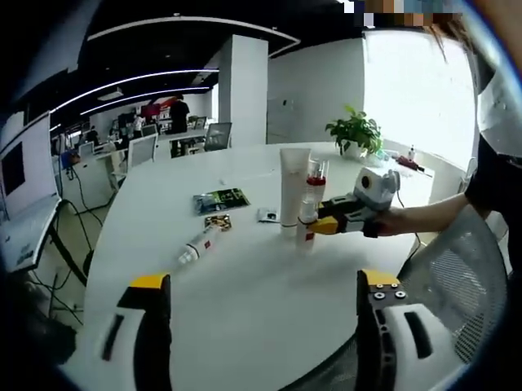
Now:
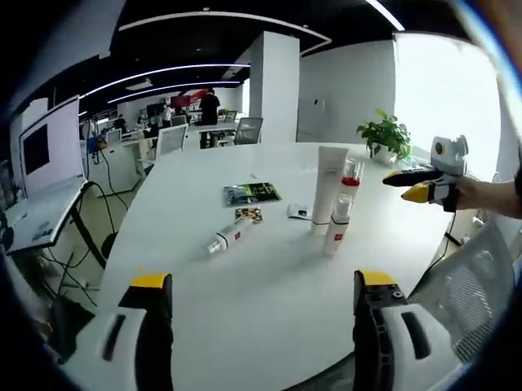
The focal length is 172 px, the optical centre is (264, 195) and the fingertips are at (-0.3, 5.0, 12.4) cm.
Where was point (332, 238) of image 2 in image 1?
[303, 238]
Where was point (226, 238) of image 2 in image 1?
[196, 248]
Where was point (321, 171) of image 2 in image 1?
[284, 173]
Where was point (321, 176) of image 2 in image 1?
[285, 178]
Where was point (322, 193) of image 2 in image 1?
[287, 195]
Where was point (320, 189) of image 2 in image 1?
[284, 191]
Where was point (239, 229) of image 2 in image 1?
[208, 238]
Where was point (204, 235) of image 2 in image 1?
[175, 245]
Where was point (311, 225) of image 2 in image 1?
[280, 228]
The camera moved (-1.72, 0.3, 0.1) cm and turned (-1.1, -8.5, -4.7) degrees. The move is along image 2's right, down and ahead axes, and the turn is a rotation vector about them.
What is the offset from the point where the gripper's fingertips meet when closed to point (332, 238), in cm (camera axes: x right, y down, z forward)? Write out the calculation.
Same point in image 1: (303, 238)
Lens distortion: small
Corrected for the turn = (303, 238) rotated by (1.1, 8.5, 4.7) degrees = (327, 241)
Shift in x = 327 - 332 = -5 px, too small to triangulate
Depth by eye ~ 27.3 cm
Right of the camera ~ 11.7 cm
Down from the camera ~ 7.3 cm
From the fingertips = (right, down, depth) - fingertips = (11.7, 7.3, 27.3) - (-0.3, 5.0, 12.4) = (12.0, 2.3, 14.9) cm
Would the fingertips close on that exact spot? no
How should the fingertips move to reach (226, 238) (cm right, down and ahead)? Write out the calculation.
Same point in image 1: (196, 248)
Lens distortion: small
Corrected for the turn = (196, 248) rotated by (1.1, 8.5, 4.7) degrees = (221, 238)
Shift in x = 221 - 226 = -5 px, too small to triangulate
Depth by eye ~ 30.4 cm
Right of the camera ~ -7.0 cm
Down from the camera ~ 7.9 cm
From the fingertips = (right, down, depth) - fingertips = (-7.0, 7.9, 30.4) - (-0.3, 5.0, 12.4) = (-6.7, 2.9, 18.0) cm
Would the fingertips close on that exact spot? no
